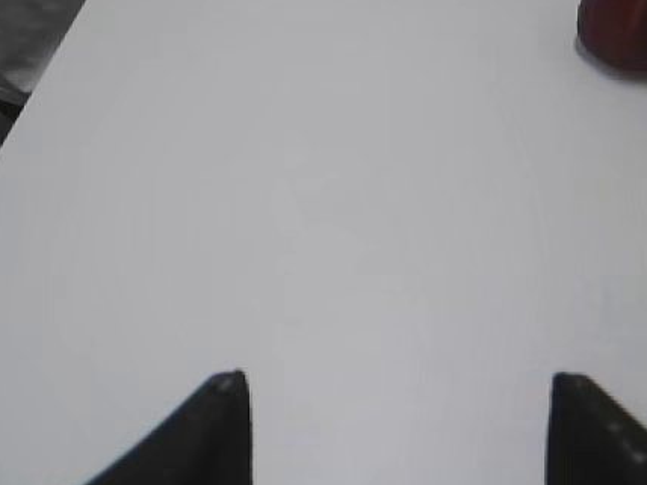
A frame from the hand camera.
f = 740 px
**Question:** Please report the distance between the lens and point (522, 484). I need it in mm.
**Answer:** 279

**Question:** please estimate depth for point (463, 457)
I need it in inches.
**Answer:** 11.3

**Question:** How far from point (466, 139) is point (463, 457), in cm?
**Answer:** 16.8

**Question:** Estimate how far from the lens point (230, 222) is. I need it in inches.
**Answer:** 14.1

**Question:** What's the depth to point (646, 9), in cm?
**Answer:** 37.5

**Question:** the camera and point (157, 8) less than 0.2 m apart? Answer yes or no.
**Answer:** No

